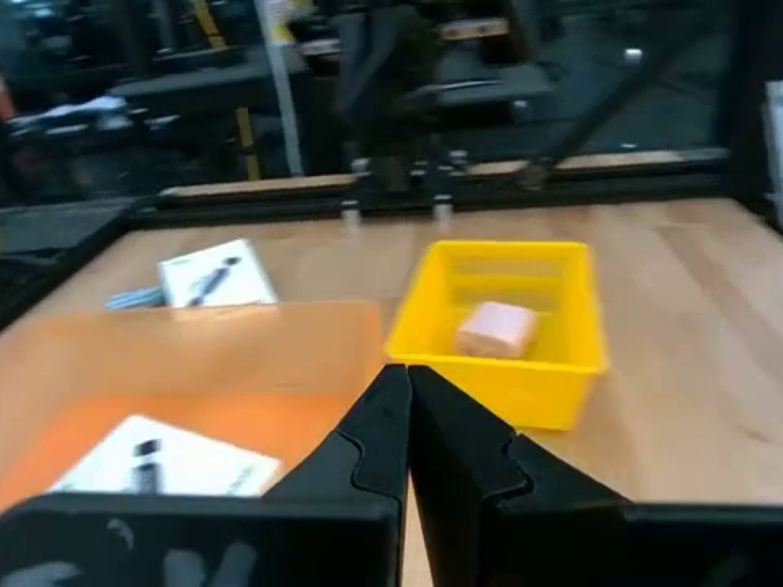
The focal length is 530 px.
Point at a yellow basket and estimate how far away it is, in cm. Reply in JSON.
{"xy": [532, 276], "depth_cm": 39.5}
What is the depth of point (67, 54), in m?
3.154
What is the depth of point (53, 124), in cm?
193.5
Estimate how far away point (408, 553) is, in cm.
25.0
